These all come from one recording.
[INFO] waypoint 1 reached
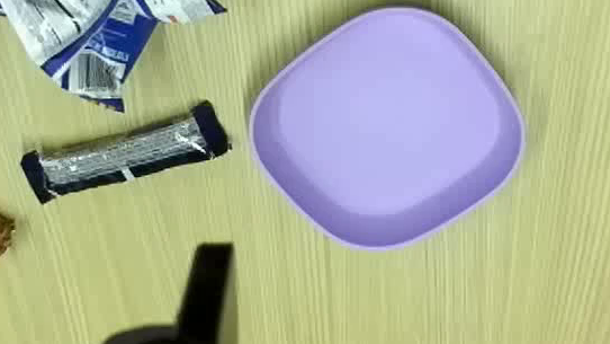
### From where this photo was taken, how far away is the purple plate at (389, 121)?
0.637 m

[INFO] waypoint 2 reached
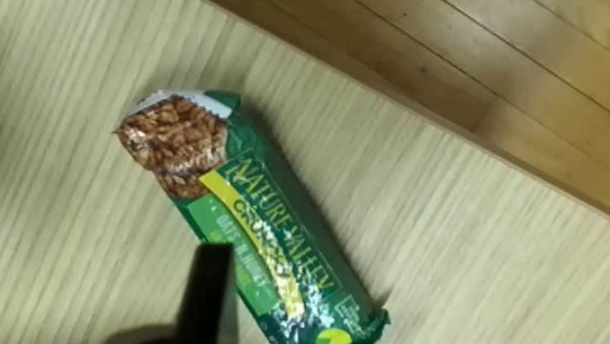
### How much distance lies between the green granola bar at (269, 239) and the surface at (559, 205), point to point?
0.117 m

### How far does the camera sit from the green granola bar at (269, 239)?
0.315 m

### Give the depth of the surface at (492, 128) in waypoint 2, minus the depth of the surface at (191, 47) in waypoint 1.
0.433 m

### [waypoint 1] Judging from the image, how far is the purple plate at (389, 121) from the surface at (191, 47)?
0.161 m

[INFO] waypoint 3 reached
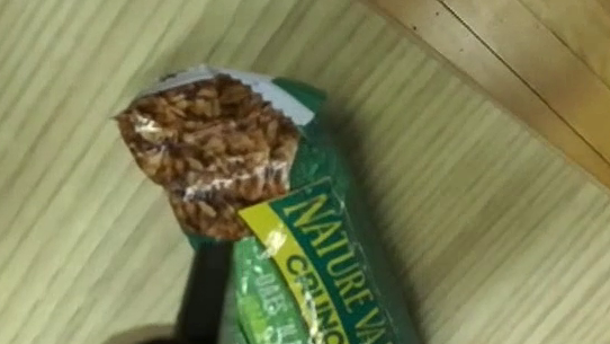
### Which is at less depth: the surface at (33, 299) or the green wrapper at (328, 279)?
the green wrapper at (328, 279)

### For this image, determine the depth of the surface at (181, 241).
0.226 m

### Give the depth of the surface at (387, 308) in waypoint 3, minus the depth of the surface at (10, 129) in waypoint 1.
-0.446 m

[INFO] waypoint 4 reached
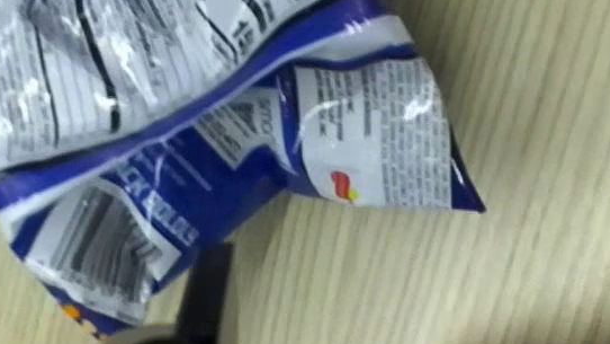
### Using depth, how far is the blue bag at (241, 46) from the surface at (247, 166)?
0.045 m

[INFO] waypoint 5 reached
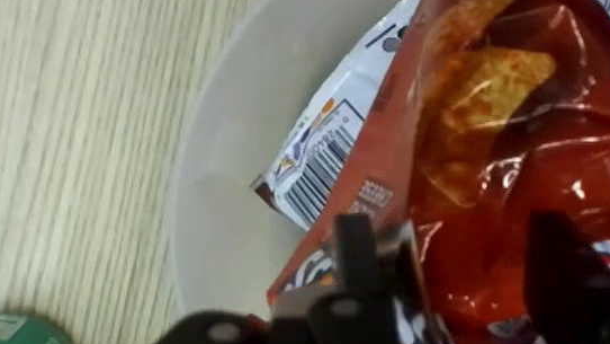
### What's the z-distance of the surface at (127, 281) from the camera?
0.331 m

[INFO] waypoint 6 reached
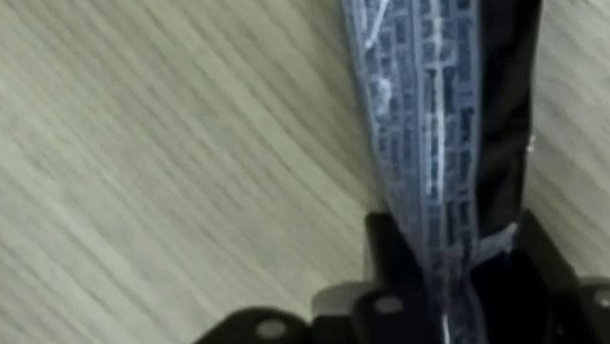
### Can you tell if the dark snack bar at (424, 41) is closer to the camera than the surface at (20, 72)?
yes

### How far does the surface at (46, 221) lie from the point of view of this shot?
0.178 m

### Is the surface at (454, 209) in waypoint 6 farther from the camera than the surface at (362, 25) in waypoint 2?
no

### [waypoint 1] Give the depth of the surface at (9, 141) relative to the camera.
0.658 m

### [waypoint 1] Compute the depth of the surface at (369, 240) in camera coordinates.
0.670 m

